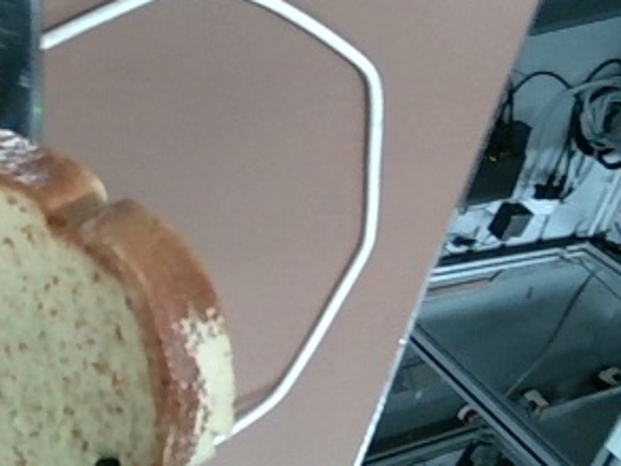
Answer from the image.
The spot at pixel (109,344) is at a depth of 141 mm.
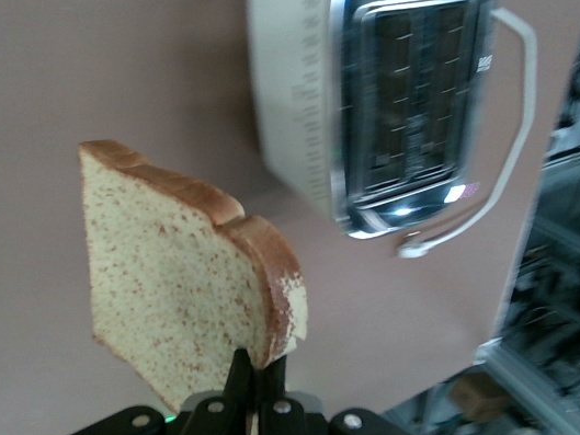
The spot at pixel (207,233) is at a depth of 147 mm.
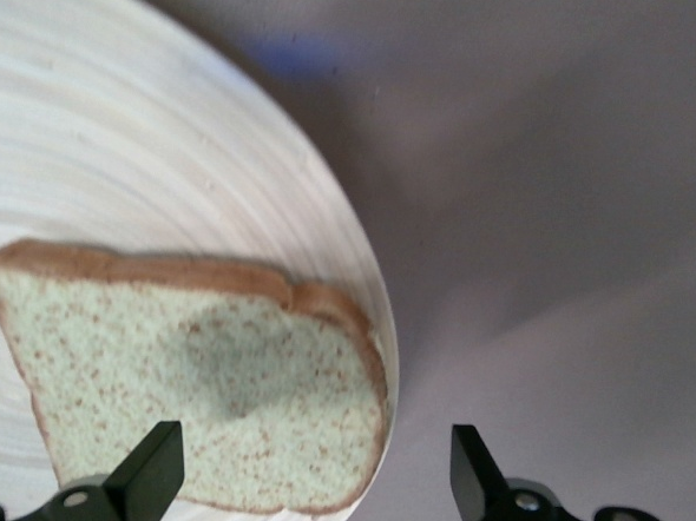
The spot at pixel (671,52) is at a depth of 168 mm.
